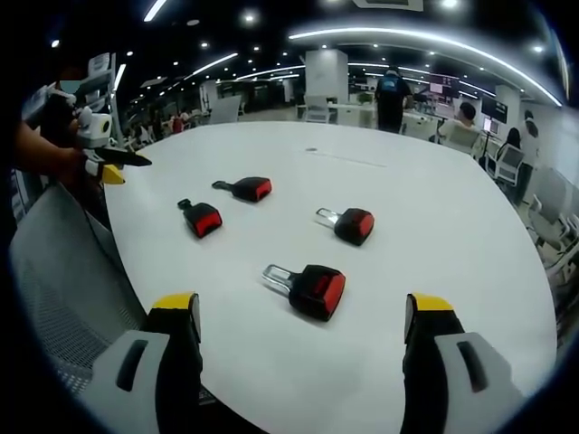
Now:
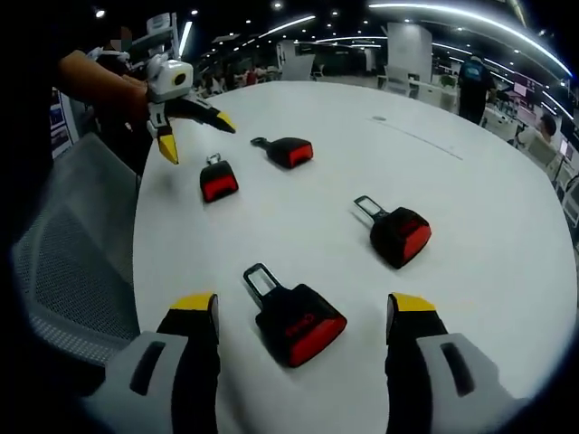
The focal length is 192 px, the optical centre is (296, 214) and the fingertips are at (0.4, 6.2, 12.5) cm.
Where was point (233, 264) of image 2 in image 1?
[246, 273]
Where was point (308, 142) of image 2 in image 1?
[267, 178]
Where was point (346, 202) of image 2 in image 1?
[309, 215]
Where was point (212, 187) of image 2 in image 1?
[201, 225]
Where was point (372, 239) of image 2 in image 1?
[336, 232]
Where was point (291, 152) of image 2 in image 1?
[257, 188]
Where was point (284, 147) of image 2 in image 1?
[249, 186]
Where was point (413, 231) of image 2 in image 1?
[363, 219]
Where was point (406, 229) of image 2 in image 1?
[358, 218]
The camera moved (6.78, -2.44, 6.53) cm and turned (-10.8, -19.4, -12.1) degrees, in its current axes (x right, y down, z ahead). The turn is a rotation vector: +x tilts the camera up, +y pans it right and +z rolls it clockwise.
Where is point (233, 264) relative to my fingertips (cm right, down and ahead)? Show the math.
In image 1: (246, 273)
Lens distortion: small
With the camera's turn undone = (246, 273) rotated by (10.8, 19.4, 12.1) degrees = (306, 229)
Shift in x = 306 - 233 = 73 px
Pixels from centre = 306 - 296 = 10 px
Depth = (focal length * move right - pixels from centre * move ahead) / shift = (192 * 6.78 - 10 * 6.53) / 73 = (1301.76 - 65.3) / 73 = 1236.46 / 73 = 16.9 cm
Right of the camera ≈ -5.8 cm
Down from the camera ≈ 4.7 cm
From the fingertips = (right, down, depth) - fingertips = (-5.8, 4.7, 16.9) - (0.4, 6.2, 12.5) = (-6.2, -1.5, 4.4) cm
Between the fingers? no
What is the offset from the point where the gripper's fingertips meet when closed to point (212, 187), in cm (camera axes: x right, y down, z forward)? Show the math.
In image 1: (201, 225)
Lens distortion: small
With the camera's turn undone = (201, 225) rotated by (10.8, 19.4, 12.1) degrees = (275, 177)
Shift in x = 275 - 212 = 63 px
Pixels from centre = 275 - 296 = -21 px
Depth = (focal length * move right - pixels from centre * move ahead) / shift = (192 * 6.78 - (-21) * 6.53) / 63 = (1301.76 - (-137.13)) / 63 = 1438.89 / 63 = 22.8 cm
Right of the camera ≈ -10.9 cm
Down from the camera ≈ -3.4 cm
From the fingertips = (right, down, depth) - fingertips = (-10.9, -3.4, 22.8) - (0.4, 6.2, 12.5) = (-11.3, -9.6, 10.3) cm
Between the fingers? no
